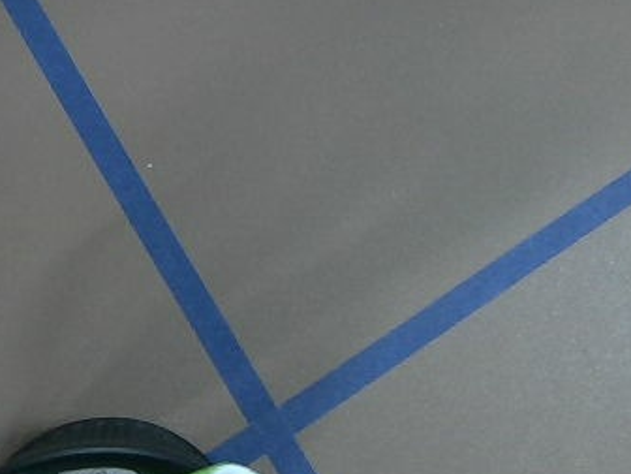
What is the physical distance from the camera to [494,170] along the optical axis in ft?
0.97

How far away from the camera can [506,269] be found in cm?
29.2

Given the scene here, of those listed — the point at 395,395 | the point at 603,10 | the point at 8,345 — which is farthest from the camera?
the point at 603,10

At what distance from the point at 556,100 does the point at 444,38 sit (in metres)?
0.04

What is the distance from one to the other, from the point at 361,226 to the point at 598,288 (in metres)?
0.08

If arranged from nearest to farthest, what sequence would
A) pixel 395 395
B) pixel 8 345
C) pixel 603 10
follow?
pixel 8 345 < pixel 395 395 < pixel 603 10

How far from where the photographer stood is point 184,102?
27.5cm

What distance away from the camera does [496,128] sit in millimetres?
297

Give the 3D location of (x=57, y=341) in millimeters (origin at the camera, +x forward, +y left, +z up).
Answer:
(259, 78, -31)

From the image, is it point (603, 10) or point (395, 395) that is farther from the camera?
point (603, 10)

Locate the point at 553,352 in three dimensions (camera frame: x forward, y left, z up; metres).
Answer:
(0.292, -0.077, -0.038)

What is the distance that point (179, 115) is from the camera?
0.28 metres

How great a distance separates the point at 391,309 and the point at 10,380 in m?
0.12

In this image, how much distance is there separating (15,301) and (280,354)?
8.2 centimetres

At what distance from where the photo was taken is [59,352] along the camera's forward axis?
10.20 inches

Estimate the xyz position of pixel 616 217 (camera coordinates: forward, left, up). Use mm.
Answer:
(302, -102, 7)

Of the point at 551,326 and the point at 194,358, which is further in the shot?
the point at 551,326

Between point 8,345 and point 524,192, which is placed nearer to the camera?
point 8,345

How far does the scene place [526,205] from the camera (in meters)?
0.30

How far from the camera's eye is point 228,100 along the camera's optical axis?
279 millimetres

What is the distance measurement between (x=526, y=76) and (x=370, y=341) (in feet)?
0.35

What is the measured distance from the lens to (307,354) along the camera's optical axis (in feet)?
0.90

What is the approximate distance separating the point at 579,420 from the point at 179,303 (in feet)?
0.44
